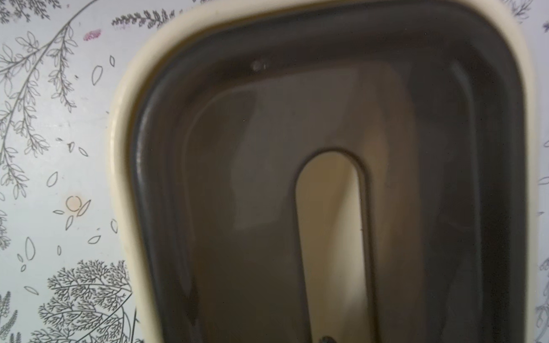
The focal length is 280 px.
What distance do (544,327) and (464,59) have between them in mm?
197

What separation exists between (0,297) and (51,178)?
6.6 cm

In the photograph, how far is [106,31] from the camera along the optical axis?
4.89 inches

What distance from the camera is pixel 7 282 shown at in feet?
0.400

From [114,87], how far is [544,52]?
220 mm

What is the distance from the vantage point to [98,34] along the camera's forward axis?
0.405 feet

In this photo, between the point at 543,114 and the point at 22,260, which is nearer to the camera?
the point at 22,260

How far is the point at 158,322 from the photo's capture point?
0.074 metres

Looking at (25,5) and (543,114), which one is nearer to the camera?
(25,5)

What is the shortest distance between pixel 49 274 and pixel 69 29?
112 mm

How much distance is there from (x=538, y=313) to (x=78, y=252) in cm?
27.3

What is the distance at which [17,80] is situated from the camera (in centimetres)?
11.7

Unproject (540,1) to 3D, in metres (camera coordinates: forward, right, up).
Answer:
(0.170, 0.131, 0.079)

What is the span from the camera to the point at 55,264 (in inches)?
4.98

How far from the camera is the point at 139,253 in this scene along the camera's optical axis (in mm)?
71

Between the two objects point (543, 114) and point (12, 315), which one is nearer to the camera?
point (12, 315)

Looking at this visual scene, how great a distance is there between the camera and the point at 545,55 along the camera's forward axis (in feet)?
0.571

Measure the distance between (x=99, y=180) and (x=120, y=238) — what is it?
29 millimetres

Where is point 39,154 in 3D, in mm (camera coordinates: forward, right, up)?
(121, -114, 8)

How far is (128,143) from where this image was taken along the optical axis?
6.8cm

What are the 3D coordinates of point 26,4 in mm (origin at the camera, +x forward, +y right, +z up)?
(116, -111, 69)
